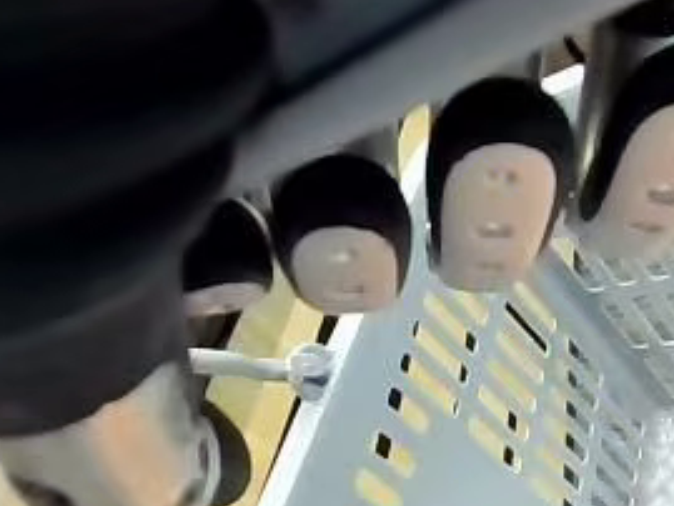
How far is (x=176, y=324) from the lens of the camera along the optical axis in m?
0.076

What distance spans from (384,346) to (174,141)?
20.2cm

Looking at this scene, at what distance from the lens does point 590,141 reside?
0.336 ft

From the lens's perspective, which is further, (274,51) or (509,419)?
(509,419)

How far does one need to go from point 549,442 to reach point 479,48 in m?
0.277

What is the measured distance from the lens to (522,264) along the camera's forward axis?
10.9cm

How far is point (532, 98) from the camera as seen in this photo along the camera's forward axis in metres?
0.094

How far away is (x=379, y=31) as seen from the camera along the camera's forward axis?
0.213 ft

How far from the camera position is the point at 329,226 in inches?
4.01

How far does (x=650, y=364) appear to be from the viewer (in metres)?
0.342

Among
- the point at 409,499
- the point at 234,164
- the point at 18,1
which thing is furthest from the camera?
the point at 409,499

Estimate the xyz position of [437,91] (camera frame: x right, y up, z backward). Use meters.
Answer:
(0.009, 0.015, -0.070)

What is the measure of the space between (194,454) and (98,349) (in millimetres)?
31

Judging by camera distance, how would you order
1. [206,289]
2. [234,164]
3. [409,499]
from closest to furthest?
[234,164]
[206,289]
[409,499]

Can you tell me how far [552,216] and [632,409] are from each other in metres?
0.288

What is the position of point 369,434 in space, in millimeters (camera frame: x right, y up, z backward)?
(11, -59, -244)

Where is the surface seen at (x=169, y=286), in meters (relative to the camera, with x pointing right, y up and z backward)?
(-0.016, -0.003, -0.072)

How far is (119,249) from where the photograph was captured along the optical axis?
6.3 cm

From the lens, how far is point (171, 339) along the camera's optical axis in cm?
7.7

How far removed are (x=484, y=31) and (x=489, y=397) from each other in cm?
24.4

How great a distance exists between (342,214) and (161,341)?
0.035 meters

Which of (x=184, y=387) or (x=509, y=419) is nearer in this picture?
(x=184, y=387)

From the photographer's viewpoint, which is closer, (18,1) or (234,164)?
(18,1)
